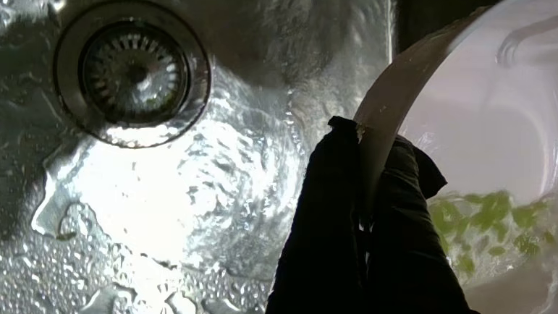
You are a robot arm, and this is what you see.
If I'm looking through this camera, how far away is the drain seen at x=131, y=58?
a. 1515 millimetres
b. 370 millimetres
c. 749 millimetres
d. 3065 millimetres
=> b
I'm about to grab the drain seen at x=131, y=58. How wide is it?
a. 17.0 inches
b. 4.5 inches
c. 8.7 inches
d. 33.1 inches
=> b
